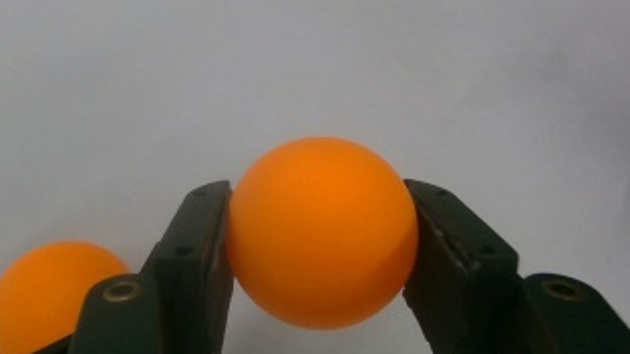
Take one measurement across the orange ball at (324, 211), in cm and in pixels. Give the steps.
True span ≈ 3.3 cm
Opposite edges: (313, 326), (332, 138)
Span in the image = √((332 - 313)² + (326 - 138)²) = 189 px
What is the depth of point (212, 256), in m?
0.076
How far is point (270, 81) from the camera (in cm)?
21.2
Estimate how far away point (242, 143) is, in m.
0.191
